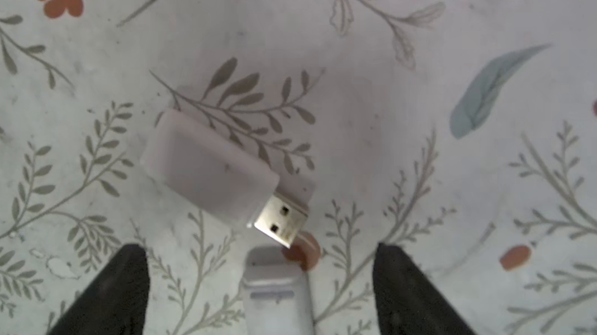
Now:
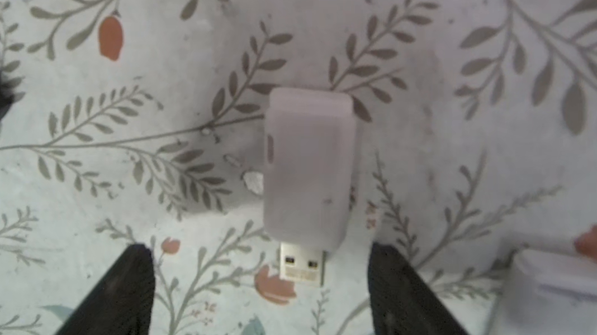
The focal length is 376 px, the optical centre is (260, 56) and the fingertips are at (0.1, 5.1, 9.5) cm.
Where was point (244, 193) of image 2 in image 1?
[52, 278]
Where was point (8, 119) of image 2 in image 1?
out of view
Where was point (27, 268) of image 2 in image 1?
out of view
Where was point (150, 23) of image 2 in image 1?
out of view
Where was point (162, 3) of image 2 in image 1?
out of view
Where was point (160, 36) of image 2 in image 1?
out of view
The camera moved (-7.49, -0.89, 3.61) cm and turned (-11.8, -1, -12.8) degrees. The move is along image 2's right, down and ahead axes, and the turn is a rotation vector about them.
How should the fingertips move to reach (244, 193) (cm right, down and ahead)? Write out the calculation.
Match in image 1: (52, 278)
Lens distortion: small
Corrected for the turn = (52, 278) rotated by (11.8, 1, 12.8) degrees = (45, 138)
Shift in x = 45 − 244 = -199 px
Pixels from centre = 45 − 260 = -215 px
Depth = (focal length × move right − pixels from centre × move ahead) ÷ shift = (376 × (-7.49) − (-215) × 3.61) ÷ (-199) = (-2816.24 − (-776.15)) ÷ (-199) = -2040.09 ÷ (-199) = 10.3 cm
Right of the camera ≈ -0.4 cm
Down from the camera ≈ 3.5 cm
Offset = (right, down, depth) − fingertips = (-0.4, 3.5, 10.3) − (0.1, 5.1, 9.5) = (-0.5, -1.6, 0.8) cm
If I closed now, would that point be between the fingertips? maybe
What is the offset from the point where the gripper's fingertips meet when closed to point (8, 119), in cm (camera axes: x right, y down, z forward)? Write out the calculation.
Match in image 1: out of view, so can't triangulate
Estimated depth ≈ 11.2 cm
Right of the camera = (x − centre x) × depth ÷ focal length = (8 − 260) × 11.2 ÷ 376 = -7.5 cm
Down from the camera = (y − centre y) × depth ÷ focal length = (119 − 56) × 11.2 ÷ 376 = 1.9 cm
Offset = (right, down, depth) − fingertips = (-7.5, 1.9, 11.2) − (0.1, 5.1, 9.5) = (-7.6, -3.2, 1.7) cm
If I closed now, would that point be between the fingertips? no
